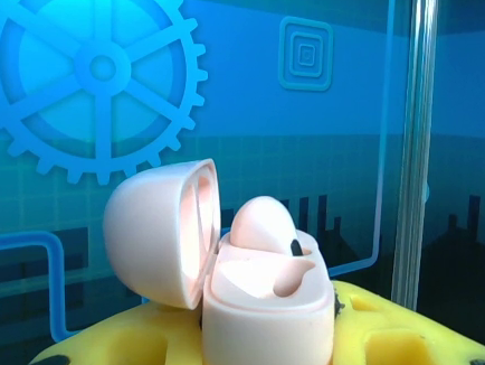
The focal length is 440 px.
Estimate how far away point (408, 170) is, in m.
0.880
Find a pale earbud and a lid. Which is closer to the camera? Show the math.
Pale earbud: pixel (263, 226), depth ≈ 8.2 cm
Lid: pixel (161, 221), depth ≈ 6.1 cm
Depths: 6.1 < 8.2
Closer to the camera: lid
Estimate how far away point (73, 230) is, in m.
0.538
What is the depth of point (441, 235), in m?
0.854
